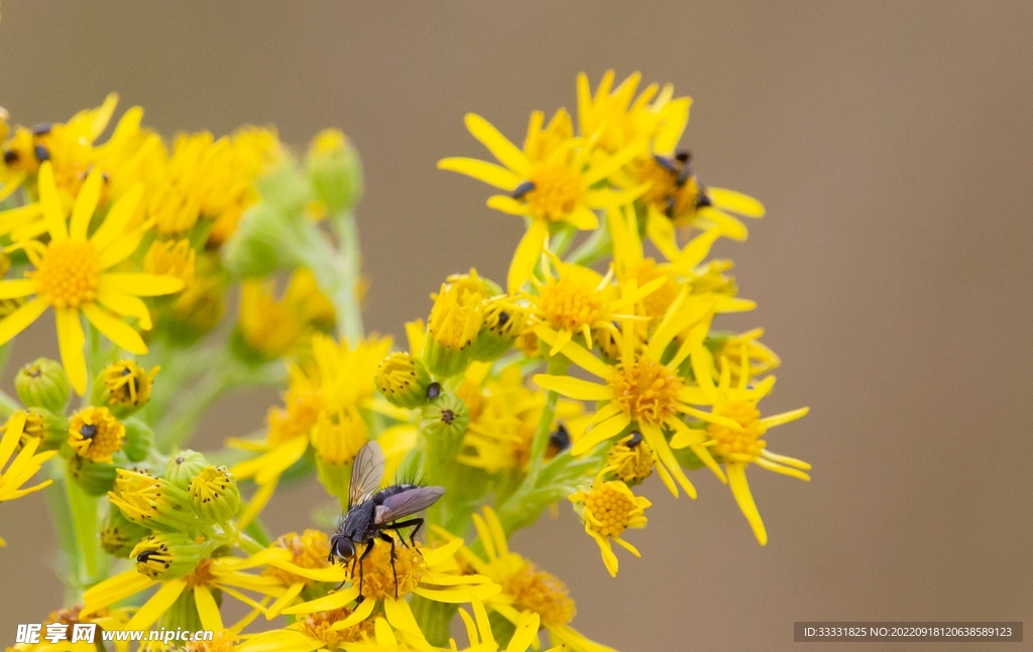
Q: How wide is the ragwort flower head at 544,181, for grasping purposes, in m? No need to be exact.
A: approx. 0.02 metres
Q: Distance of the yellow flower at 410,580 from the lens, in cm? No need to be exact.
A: approx. 12 centimetres
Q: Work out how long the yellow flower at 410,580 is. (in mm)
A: approx. 17 millimetres
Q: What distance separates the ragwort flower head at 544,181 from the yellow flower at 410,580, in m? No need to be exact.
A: approx. 0.04 metres
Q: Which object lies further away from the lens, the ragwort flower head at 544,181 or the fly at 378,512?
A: the ragwort flower head
